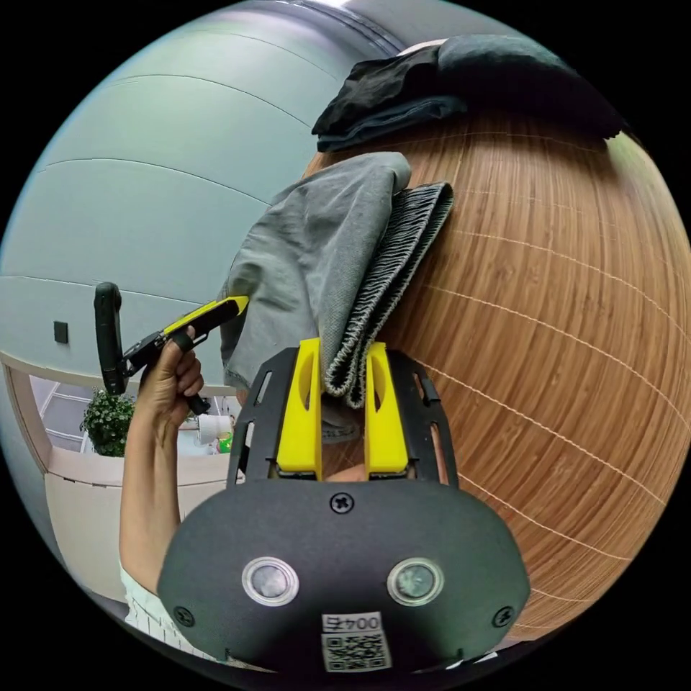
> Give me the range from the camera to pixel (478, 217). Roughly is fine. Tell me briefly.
0.10 m or so.
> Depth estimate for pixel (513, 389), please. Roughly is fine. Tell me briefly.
Maybe 0.09 m.
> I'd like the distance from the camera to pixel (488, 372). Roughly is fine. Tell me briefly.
0.10 m or so.
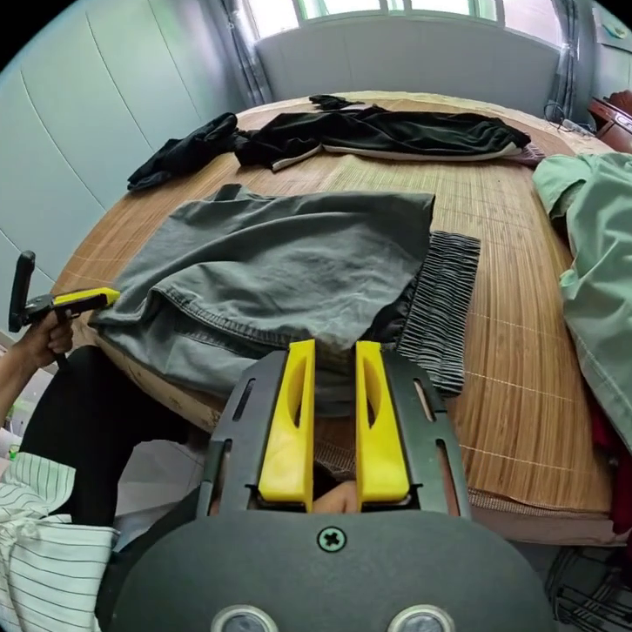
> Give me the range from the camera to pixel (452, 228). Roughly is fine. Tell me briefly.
0.31 m or so.
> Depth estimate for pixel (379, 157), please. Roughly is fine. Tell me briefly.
Maybe 0.47 m.
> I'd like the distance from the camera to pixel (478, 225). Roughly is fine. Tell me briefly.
0.31 m or so.
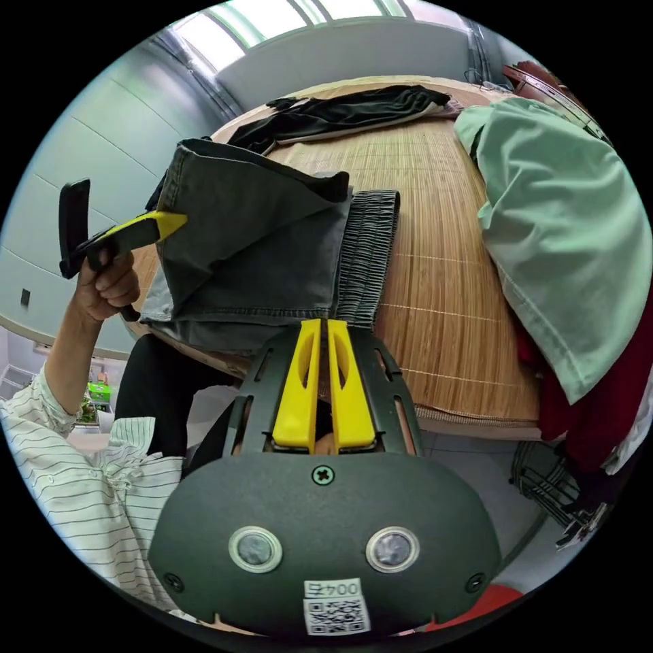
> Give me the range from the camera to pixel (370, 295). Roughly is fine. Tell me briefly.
0.19 m or so.
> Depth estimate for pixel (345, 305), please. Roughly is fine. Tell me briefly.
Maybe 0.19 m.
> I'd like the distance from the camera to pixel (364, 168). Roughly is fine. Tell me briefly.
0.28 m or so.
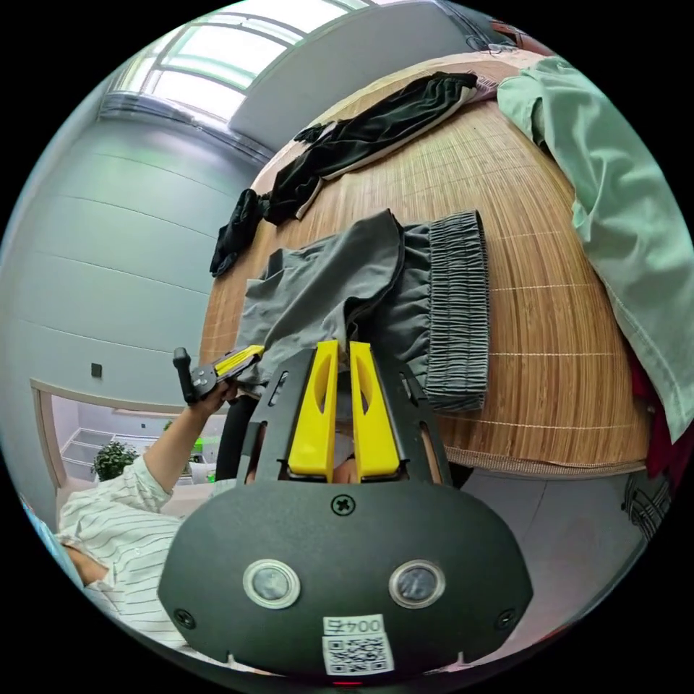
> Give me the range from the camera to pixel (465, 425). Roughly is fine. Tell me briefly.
0.18 m or so.
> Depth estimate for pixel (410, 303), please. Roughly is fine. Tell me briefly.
Maybe 0.21 m.
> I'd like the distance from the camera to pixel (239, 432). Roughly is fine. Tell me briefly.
0.52 m or so.
